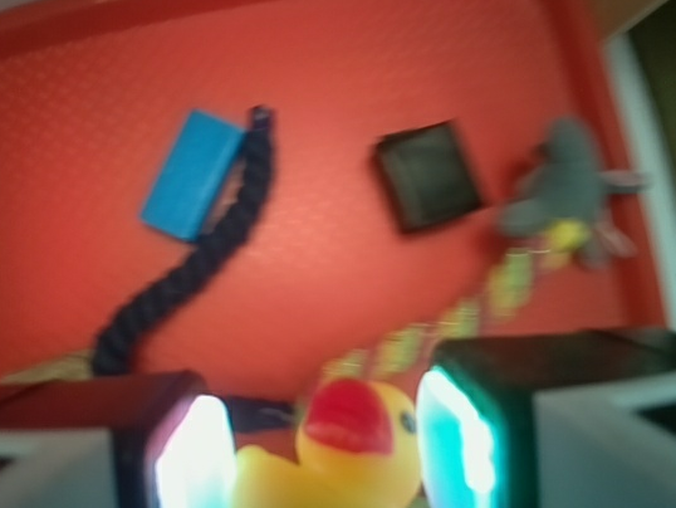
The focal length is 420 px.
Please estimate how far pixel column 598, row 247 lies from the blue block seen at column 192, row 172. Roughly 0.223 metres.
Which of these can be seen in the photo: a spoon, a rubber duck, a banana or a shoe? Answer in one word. Duck
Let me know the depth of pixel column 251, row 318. Roughly 0.221 metres.
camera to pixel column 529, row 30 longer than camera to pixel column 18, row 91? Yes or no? Yes.
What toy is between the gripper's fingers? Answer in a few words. A yellow and red rubber duck
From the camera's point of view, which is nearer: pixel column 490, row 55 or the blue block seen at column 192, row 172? The blue block seen at column 192, row 172.
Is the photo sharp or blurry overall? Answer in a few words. Blurry overall
